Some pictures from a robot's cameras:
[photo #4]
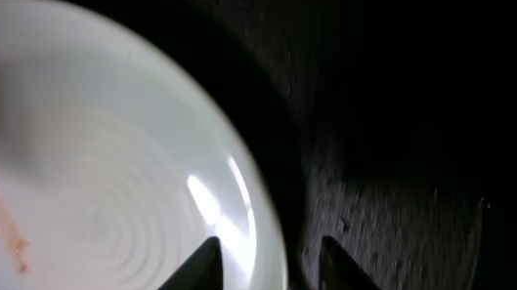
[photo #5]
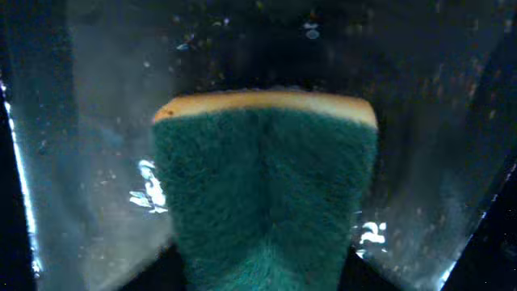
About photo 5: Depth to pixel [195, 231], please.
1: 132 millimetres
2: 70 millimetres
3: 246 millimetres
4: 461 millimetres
2
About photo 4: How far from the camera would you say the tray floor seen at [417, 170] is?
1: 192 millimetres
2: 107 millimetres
2
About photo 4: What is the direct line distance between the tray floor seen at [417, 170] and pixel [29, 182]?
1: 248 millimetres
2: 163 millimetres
2
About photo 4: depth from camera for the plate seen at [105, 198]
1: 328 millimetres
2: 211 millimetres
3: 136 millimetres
3
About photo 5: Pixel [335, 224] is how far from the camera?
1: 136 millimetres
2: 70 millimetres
2
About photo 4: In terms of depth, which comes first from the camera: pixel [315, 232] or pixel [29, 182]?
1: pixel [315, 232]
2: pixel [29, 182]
1
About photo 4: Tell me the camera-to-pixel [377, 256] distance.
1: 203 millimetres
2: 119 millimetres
2
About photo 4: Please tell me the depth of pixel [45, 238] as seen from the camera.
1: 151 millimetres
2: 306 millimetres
1
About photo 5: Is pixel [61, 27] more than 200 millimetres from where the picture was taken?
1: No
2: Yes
1
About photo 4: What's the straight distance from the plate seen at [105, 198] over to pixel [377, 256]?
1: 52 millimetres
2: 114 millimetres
2
